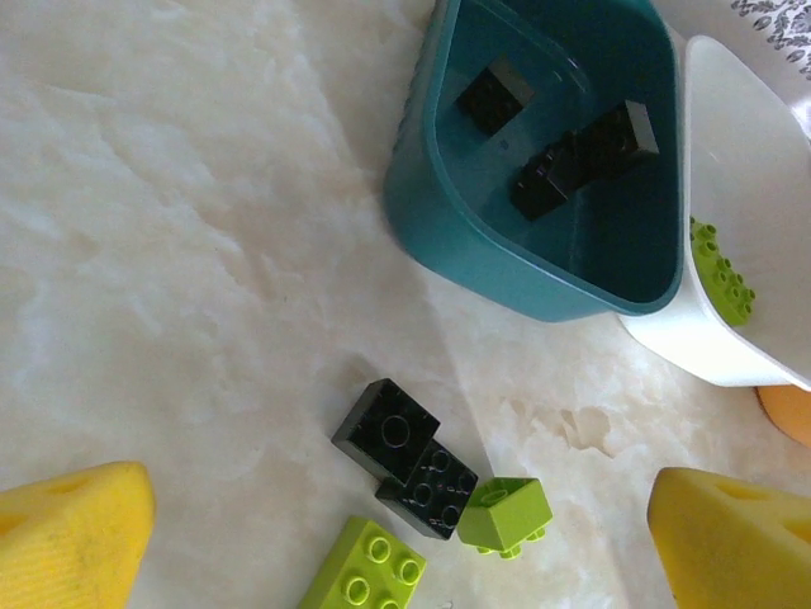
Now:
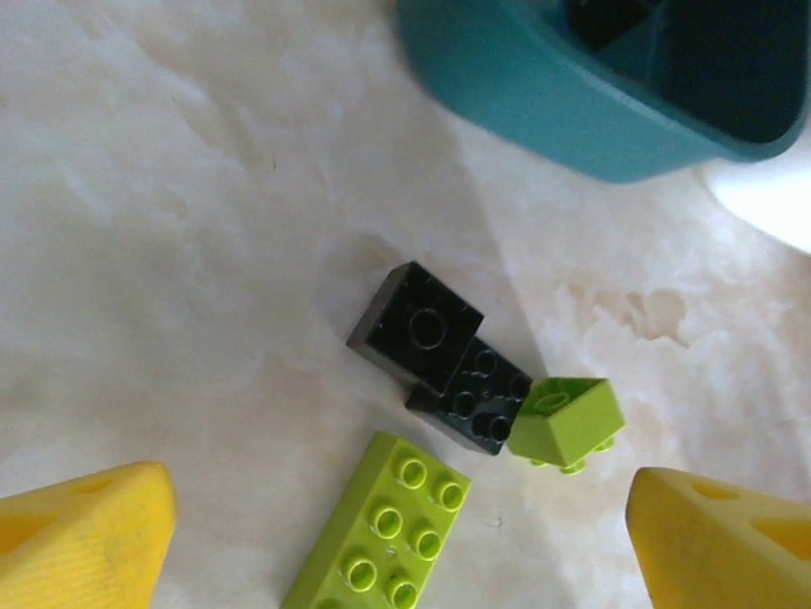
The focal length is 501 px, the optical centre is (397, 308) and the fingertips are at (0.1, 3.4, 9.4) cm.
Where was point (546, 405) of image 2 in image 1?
[490, 499]
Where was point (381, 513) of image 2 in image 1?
[352, 582]
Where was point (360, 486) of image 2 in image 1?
[336, 560]
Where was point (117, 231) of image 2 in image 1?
[163, 344]
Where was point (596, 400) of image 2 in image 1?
[529, 495]
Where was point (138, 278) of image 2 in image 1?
[175, 381]
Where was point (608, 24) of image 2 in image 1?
[538, 204]
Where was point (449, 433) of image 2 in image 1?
[409, 520]
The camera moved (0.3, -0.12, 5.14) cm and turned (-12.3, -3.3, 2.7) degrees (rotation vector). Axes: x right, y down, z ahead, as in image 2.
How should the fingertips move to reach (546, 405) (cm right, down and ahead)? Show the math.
In image 1: (490, 499)
Lens distortion: small
Corrected for the turn = (490, 499) rotated by (12.3, 3.3, -2.7) degrees = (520, 380)
Disparity in x = 520 - 546 = -26 px
Pixels from centre = 520 - 397 = 123 px
Depth = (focal length · move right - pixels from centre · move ahead) / disparity = (501 · 0.3 - 123 · 5.14) / (-26) = (150.3 - 632.22) / (-26) = -481.92 / (-26) = 18.5 cm
Right of the camera = (x - centre x) · depth / focal length = (546 - 397) · 18.5 / 501 = 5.5 cm
Down from the camera = (y - centre y) · depth / focal length = (405 - 308) · 18.5 / 501 = 3.6 cm
Offset = (right, down, depth) - fingertips = (5.5, 3.6, 18.5) - (0.1, 3.4, 9.4) = (5.4, 0.2, 9.1) cm
Between the fingers? no
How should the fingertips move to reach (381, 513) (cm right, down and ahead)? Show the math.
In image 1: (352, 582)
Lens distortion: small
Corrected for the turn = (352, 582) rotated by (12.3, 3.3, -2.7) degrees = (393, 456)
Disparity in y = 456 - 513 = -57 px
Pixels from centre = 456 - 308 = 148 px
Depth = (focal length · move down - pixels from centre · move ahead) / disparity = (501 · (-0.12) - 148 · 5.14) / (-57) = (-60.12 - 760.72) / (-57) = -820.84 / (-57) = 14.4 cm
Right of the camera = (x - centre x) · depth / focal length = (381 - 397) · 14.4 / 501 = -0.5 cm
Down from the camera = (y - centre y) · depth / focal length = (513 - 308) · 14.4 / 501 = 5.9 cm
Offset = (right, down, depth) - fingertips = (-0.5, 5.9, 14.4) - (0.1, 3.4, 9.4) = (-0.6, 2.5, 5.0) cm
Between the fingers? no
